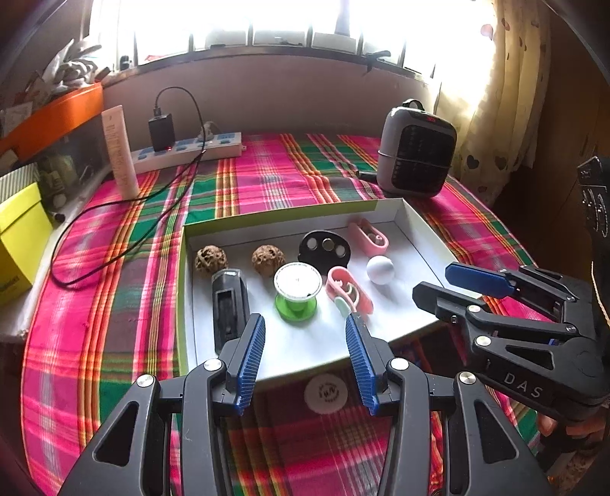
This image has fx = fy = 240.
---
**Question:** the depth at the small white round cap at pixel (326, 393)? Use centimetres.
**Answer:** The small white round cap at pixel (326, 393) sits about 13 cm away.

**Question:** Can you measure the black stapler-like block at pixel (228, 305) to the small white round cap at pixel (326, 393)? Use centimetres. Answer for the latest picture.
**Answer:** Straight line: 9 cm.

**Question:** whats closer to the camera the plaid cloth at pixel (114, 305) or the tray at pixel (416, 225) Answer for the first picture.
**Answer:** Going with the plaid cloth.

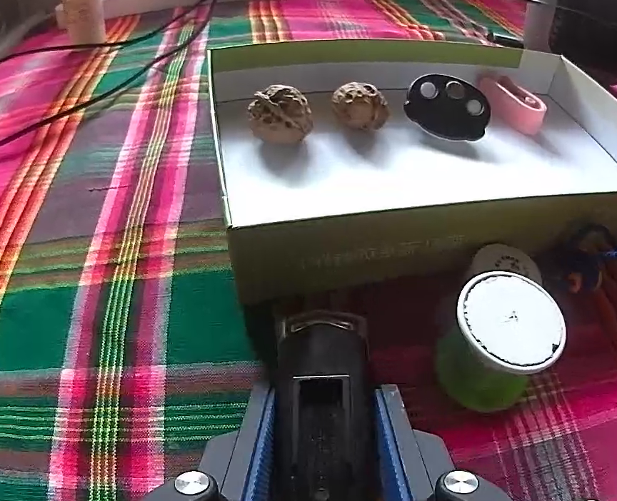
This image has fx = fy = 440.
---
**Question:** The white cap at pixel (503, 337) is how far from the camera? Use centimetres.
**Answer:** Looks like 11 cm.

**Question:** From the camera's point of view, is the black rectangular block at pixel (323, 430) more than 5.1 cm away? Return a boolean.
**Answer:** true

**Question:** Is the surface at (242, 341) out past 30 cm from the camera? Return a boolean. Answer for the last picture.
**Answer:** false

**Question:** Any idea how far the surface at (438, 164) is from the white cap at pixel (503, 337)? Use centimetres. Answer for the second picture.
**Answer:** Somewhere around 12 cm.

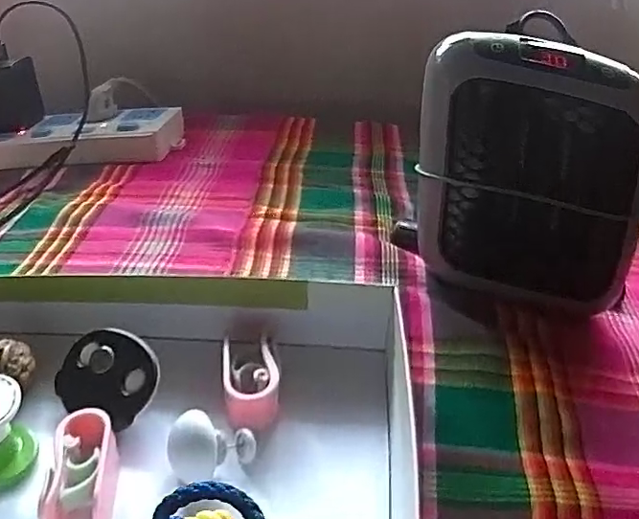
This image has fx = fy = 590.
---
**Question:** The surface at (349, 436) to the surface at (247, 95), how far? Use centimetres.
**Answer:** 46 cm

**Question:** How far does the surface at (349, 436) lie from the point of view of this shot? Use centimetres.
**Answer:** Roughly 22 cm from the viewpoint.

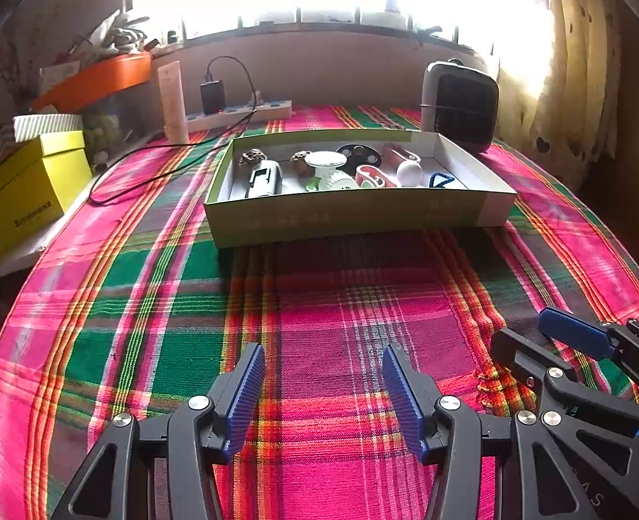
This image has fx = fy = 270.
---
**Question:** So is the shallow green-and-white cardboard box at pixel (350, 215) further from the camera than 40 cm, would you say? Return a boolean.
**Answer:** false

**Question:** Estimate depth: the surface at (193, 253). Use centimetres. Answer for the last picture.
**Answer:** About 18 cm.

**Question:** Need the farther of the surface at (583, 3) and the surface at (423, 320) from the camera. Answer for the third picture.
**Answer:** The surface at (583, 3) lies farther out.

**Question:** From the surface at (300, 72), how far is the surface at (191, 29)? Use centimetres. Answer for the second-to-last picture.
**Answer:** Best guess: 12 cm.

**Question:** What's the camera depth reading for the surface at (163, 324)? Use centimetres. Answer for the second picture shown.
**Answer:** About 14 cm from the camera.

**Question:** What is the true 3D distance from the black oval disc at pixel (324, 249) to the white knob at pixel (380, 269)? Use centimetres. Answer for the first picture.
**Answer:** Somewhere around 5 cm.

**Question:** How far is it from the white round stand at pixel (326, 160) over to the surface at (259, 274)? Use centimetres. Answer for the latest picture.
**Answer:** Roughly 11 cm.

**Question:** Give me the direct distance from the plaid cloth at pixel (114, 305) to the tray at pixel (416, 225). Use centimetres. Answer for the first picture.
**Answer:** They're about 32 cm apart.

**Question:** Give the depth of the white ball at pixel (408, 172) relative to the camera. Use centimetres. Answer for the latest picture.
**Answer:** The camera is 23 cm from the white ball at pixel (408, 172).

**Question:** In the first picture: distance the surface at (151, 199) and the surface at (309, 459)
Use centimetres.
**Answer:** That's roughly 35 cm.

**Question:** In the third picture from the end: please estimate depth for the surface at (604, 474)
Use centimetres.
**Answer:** The camera is 11 cm from the surface at (604, 474).

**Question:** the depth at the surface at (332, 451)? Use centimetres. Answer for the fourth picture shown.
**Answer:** The depth is 9 cm.

